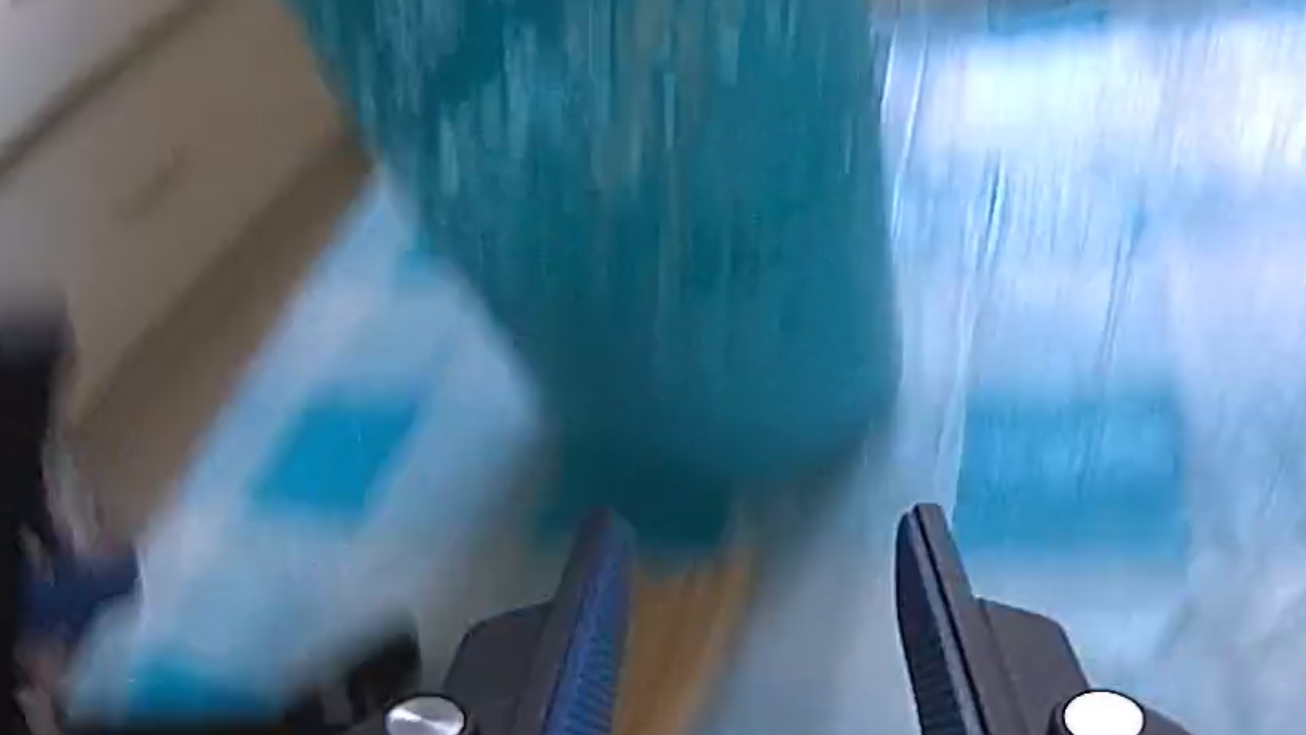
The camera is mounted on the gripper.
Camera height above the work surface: 0.186 m
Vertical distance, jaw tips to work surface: 0.079 m
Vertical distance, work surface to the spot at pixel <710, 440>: 0.025 m
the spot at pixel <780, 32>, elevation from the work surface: 0.116 m
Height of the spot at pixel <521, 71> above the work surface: 0.127 m
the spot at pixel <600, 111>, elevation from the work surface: 0.115 m
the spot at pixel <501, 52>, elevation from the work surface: 0.131 m
